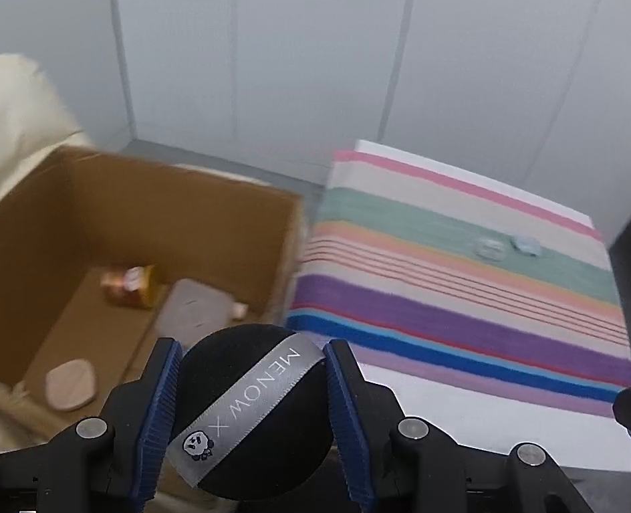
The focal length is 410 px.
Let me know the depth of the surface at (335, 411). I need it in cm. roughly 10.1 cm
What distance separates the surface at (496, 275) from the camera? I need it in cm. roughly 59.2 cm
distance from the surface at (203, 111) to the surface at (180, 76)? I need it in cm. roughly 14.1 cm
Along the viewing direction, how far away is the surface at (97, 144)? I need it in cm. roughly 120.4 cm
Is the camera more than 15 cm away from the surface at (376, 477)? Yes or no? no
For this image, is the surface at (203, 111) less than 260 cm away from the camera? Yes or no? yes
